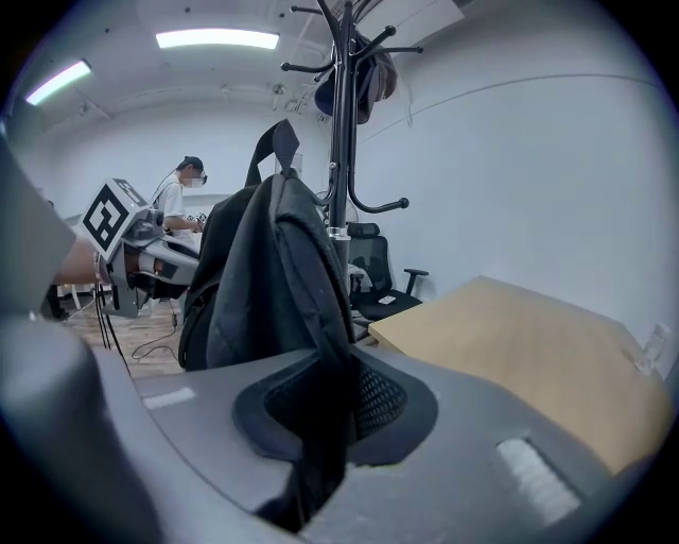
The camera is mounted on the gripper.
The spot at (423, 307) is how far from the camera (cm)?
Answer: about 49.1 centimeters
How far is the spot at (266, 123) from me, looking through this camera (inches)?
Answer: about 73.3 inches
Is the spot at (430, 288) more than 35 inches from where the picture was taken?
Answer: yes
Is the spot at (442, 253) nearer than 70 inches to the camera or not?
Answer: yes
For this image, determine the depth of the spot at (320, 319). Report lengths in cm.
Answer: about 8.7 centimeters
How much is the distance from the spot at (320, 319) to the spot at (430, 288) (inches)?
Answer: about 54.6 inches
